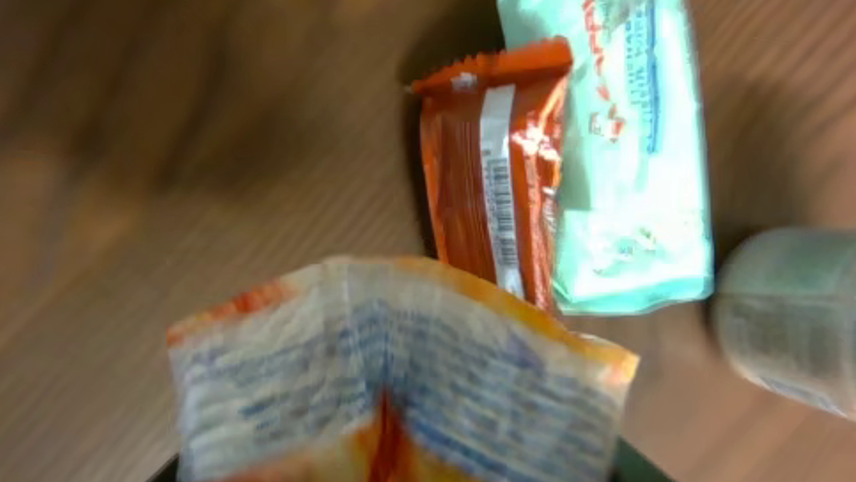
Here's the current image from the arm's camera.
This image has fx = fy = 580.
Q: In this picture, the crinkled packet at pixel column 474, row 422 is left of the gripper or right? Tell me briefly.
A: The crinkled packet at pixel column 474, row 422? right.
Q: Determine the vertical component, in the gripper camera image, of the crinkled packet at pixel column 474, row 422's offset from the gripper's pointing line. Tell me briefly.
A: Move 24 millimeters up.
